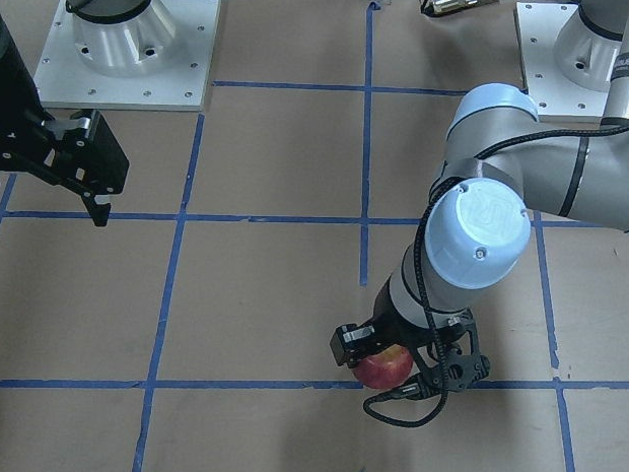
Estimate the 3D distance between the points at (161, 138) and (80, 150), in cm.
59.3
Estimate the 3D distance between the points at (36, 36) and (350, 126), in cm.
52.5
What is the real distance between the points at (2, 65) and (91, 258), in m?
0.543
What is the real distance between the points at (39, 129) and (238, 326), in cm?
45.6
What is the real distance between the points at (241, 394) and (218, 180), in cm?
32.4
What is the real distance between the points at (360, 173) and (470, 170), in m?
0.459
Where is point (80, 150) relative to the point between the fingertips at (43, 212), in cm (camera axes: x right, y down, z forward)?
6.6, -3.4, -7.8
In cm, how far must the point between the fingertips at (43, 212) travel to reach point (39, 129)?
10.8
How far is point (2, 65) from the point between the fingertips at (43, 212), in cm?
16.0
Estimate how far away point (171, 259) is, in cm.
93.2
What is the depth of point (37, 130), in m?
0.459
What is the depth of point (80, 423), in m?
0.812
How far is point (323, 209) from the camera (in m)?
0.978
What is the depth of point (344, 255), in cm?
94.2
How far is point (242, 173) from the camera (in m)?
1.000
